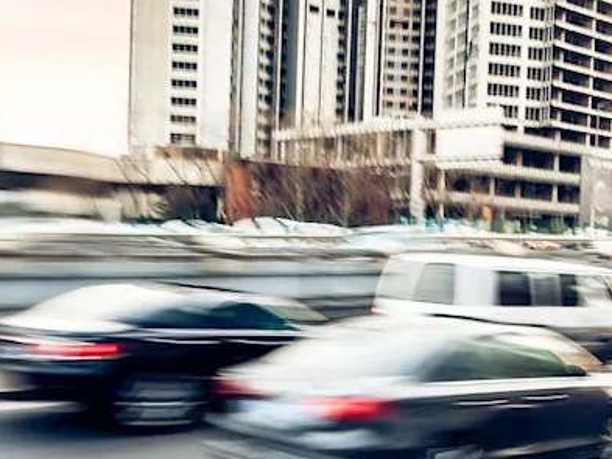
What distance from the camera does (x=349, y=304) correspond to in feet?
67.6

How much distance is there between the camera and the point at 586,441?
29.9 feet

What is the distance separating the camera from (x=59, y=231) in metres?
25.0

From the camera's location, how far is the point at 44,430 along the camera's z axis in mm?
10469

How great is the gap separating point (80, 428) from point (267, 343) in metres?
2.26

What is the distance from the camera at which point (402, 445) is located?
24.9 ft

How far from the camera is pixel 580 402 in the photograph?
29.7ft

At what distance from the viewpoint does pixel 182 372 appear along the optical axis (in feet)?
36.2

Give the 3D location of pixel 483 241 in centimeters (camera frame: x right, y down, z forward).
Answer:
(579, 46, 3674)

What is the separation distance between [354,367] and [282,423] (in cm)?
65

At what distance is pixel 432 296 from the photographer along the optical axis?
1500 cm

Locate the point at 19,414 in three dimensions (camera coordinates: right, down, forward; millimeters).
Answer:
(-2882, 1878, 11309)

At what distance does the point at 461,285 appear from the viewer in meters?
14.9

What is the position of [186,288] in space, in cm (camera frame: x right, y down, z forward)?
(-126, 64, 1191)
